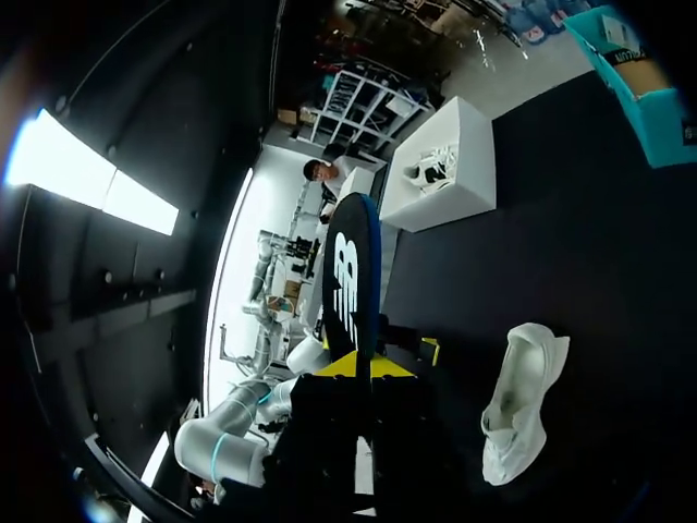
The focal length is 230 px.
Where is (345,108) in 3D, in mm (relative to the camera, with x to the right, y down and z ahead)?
(-320, -2658, 3128)

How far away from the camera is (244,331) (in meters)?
4.144

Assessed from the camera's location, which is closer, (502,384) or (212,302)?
(502,384)

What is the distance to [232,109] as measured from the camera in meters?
3.180

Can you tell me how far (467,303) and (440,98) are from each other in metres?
3.140

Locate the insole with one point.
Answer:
(351, 283)

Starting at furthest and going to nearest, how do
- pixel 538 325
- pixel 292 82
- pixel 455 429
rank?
pixel 292 82, pixel 455 429, pixel 538 325

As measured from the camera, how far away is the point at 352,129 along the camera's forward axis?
4145 millimetres

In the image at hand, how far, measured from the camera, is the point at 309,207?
14.635ft

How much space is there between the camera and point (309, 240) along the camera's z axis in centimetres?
437.8

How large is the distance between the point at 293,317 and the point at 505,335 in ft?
14.083

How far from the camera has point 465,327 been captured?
473mm

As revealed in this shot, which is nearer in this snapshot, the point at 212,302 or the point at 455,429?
the point at 455,429

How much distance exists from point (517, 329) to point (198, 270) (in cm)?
514.0

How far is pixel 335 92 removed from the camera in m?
2.743

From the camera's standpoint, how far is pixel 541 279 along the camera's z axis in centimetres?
32.1

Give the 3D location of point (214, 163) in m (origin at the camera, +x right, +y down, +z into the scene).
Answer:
(-3.148, -2.175, 3.647)

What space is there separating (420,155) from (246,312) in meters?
1.286
